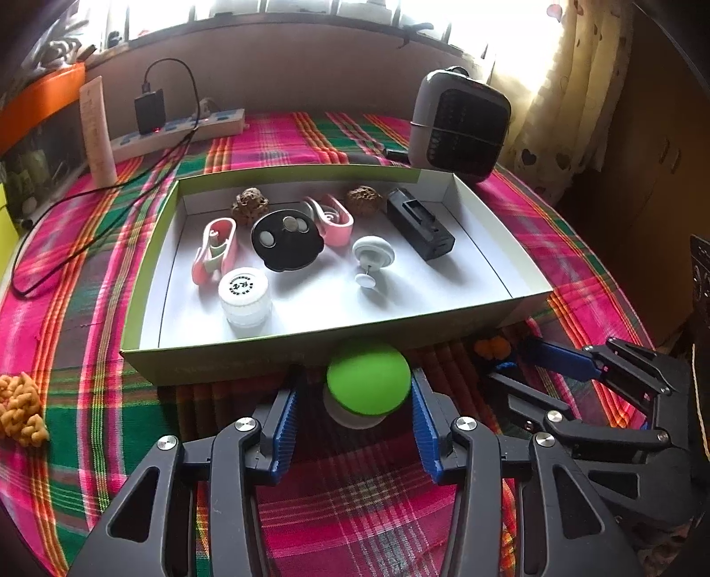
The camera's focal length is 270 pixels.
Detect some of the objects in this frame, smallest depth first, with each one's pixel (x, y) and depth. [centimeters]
1. small white jar: [244, 295]; 12.5 cm
2. shallow green white box: [176, 331]; 12.5 cm
3. pink plastic clip: [218, 250]; 15.1 cm
4. black round plastic object: [285, 239]; 15.7 cm
5. white plastic knob: [373, 253]; 16.1 cm
6. black rectangular plastic device: [427, 235]; 18.4 cm
7. pink plastic clip: [333, 222]; 18.5 cm
8. gray black portable speaker: [460, 123]; 23.4 cm
9. white power strip: [219, 124]; 28.8 cm

